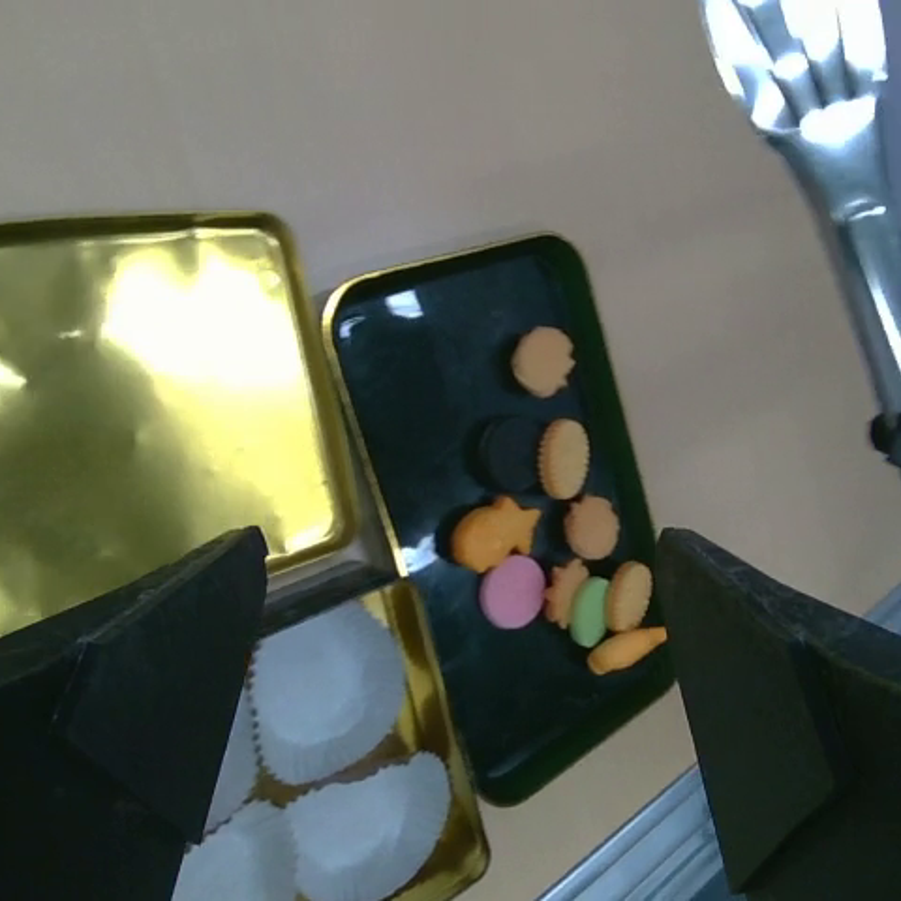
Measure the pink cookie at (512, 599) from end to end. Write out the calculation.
True span ≈ 4.3 cm
Edges: (512, 556), (512, 627)
Apparent span = 627 - 556 = 71 px
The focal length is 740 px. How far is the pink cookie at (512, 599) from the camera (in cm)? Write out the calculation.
Distance = focal length * true span / apparent span = 740 * 4.3 / 71 = 44.8 cm
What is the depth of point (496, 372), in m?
0.444
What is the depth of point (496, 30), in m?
0.443
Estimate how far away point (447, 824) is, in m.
0.399
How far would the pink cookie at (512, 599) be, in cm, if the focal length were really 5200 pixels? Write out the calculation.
Distance = focal length * true span / apparent span = 5200 * 4.3 / 71 = 314.9 cm
